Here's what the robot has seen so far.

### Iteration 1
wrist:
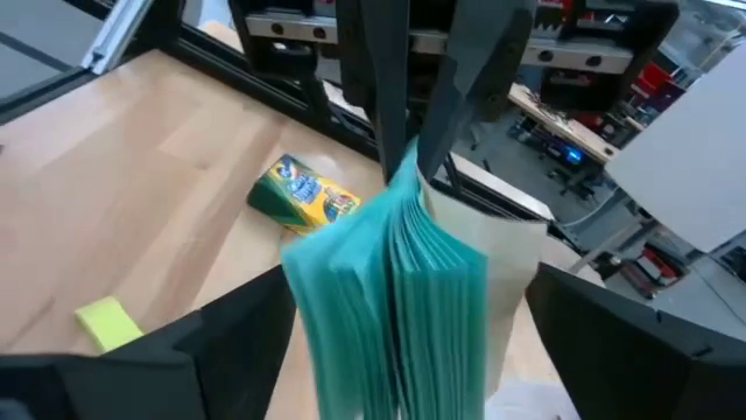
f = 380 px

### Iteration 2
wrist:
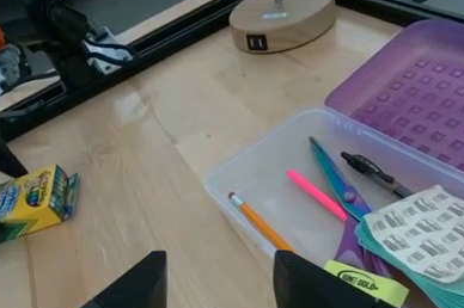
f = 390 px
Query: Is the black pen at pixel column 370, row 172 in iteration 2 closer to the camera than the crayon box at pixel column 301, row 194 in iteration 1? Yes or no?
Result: yes

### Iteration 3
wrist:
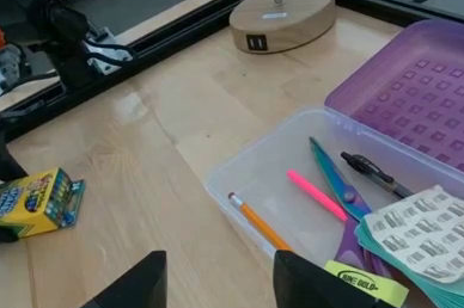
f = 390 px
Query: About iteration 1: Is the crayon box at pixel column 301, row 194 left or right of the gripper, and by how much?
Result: 82 millimetres left
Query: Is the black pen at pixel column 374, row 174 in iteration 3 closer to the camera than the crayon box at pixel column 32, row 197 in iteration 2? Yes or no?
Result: yes
